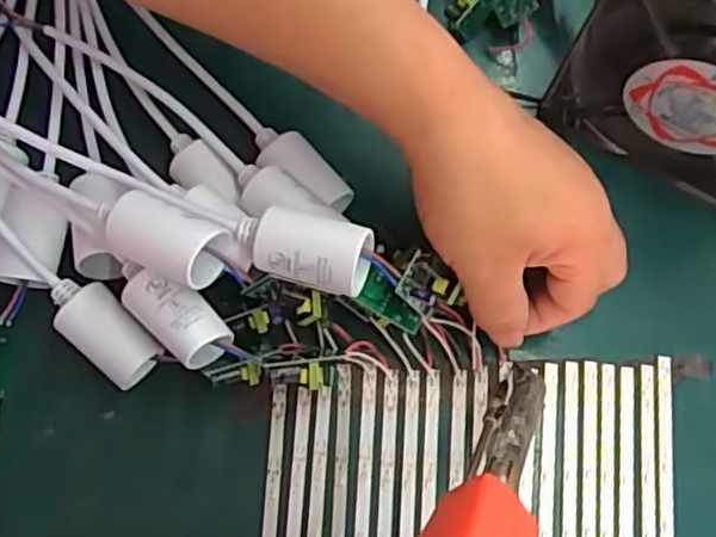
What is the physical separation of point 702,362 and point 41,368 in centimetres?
31.1

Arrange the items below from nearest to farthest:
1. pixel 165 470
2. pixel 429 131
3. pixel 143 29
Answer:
pixel 429 131, pixel 165 470, pixel 143 29

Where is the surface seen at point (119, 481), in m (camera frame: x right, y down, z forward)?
(-0.105, 0.094, 0.326)

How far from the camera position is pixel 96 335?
317 millimetres

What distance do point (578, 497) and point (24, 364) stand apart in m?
0.259

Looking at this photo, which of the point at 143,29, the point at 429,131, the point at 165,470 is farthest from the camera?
the point at 143,29

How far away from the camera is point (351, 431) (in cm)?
33.5

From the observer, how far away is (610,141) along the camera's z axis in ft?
1.252

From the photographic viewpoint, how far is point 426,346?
1.121 ft

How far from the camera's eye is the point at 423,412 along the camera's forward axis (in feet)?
1.118

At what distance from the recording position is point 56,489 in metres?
0.323

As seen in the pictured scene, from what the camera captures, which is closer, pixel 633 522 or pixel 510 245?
pixel 510 245

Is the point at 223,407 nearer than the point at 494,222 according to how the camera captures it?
No

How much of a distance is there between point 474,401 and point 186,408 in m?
0.132

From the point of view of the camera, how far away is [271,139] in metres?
0.359

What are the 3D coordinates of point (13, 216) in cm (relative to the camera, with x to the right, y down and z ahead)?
(-15.6, -2.3, 33.3)

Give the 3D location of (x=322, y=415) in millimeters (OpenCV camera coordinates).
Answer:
(-16, 67, 336)

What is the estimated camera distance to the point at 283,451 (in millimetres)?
331

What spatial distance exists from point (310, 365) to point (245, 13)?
0.147 meters

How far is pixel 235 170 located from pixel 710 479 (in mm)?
260

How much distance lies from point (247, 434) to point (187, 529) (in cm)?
4.7

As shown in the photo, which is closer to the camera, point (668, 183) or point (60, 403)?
point (60, 403)

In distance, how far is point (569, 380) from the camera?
0.346 meters
